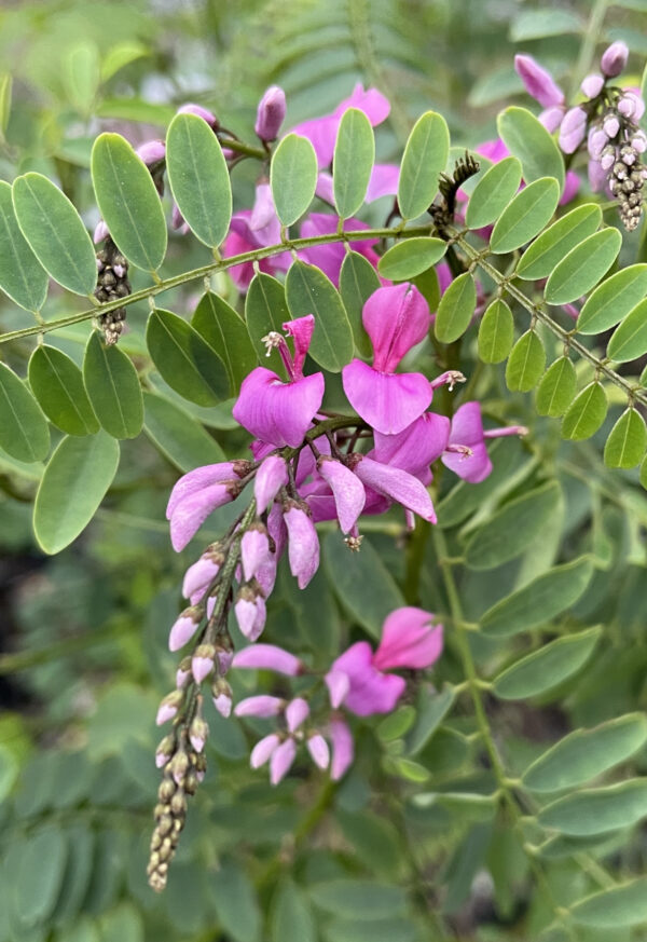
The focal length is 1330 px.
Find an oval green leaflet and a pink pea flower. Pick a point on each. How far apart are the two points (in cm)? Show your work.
Oval green leaflet: at (128, 202), depth ≈ 18.6 cm
Pink pea flower: at (279, 397), depth ≈ 17.1 cm
Gap across the image ≈ 3.5 cm
Depth gap = 18.6 − 17.1 = 1.5 cm
Total distance = √(gap across the image² + depth gap²) = √(3.5² + 1.5²) = 3.8 cm
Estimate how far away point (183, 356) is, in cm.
19.3
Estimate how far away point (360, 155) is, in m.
0.190
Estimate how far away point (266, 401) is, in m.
0.172
